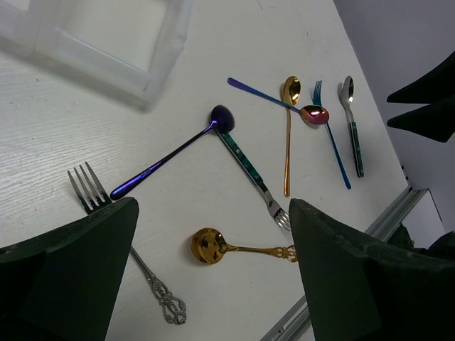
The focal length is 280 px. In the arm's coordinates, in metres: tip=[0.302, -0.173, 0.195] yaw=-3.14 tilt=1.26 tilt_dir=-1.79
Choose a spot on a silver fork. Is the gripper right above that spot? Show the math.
Silver fork: at (97, 199)
Spot straight below the gripper: (121, 231)
Gap right in the image ≈ -0.029 m
Gap up in the image ≈ 0.030 m
Image right, in the arm's axes = (cos(yaw), sin(yaw)) = (cos(-3.14), sin(-3.14)) = (-1.000, -0.002)
Image up, in the arm's axes = (-sin(yaw), cos(yaw)) = (0.002, -1.000)
Move = gap right × image right + gap up × image up = -0.029 × (-1.000, -0.002) + 0.030 × (0.002, -1.000) = (0.029, -0.030) m
Goal = tip + move = (0.302, -0.173) + (0.029, -0.030) = (0.331, -0.203) m
Length of the move = √(0.029² + (-0.030)²) = 0.042 m
Lined up (within 0.02 m)? 0.042 ≥ 0.02, so no
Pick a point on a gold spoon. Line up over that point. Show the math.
Gold spoon: at (209, 245)
Spot straight below the gripper: (121, 231)
Gap right in the image ≈ 0.093 m
Gap up in the image ≈ -0.012 m
Image right, in the arm's axes = (cos(yaw), sin(yaw)) = (cos(-3.14), sin(-3.14)) = (-1.000, -0.002)
Image up, in the arm's axes = (-sin(yaw), cos(yaw)) = (0.002, -1.000)
Move = gap right × image right + gap up × image up = 0.093 × (-1.000, -0.002) + (-0.012) × (0.002, -1.000) = (-0.093, 0.012) m
Goal = tip + move = (0.302, -0.173) + (-0.093, 0.012) = (0.209, -0.161) m
Length of the move = √((-0.093)² + 0.012²) = 0.094 m
Already lined up (within 0.02 m)? 0.094 ≥ 0.02, so no
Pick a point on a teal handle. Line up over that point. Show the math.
Teal handle: at (225, 136)
Spot straight below the gripper: (121, 231)
Gap right in the image ≈ 0.121 m
Gap up in the image ≈ 0.135 m
Image right, in the arm's axes = (cos(yaw), sin(yaw)) = (cos(-3.14), sin(-3.14)) = (-1.000, -0.002)
Image up, in the arm's axes = (-sin(yaw), cos(yaw)) = (0.002, -1.000)
Move = gap right × image right + gap up × image up = 0.121 × (-1.000, -0.002) + 0.135 × (0.002, -1.000) = (-0.121, -0.135) m
Goal = tip + move = (0.302, -0.173) + (-0.121, -0.135) = (0.181, -0.308) m
Length of the move = √((-0.121)² + (-0.135)²) = 0.181 m
Already lined up (within 0.02 m)? 0.181 ≥ 0.02, so no
